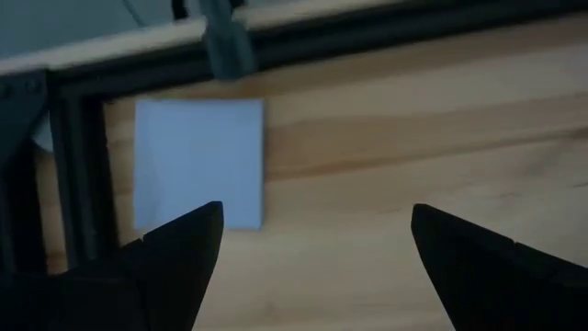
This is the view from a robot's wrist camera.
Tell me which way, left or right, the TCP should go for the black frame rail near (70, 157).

left

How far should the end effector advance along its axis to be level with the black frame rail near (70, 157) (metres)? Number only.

0.066

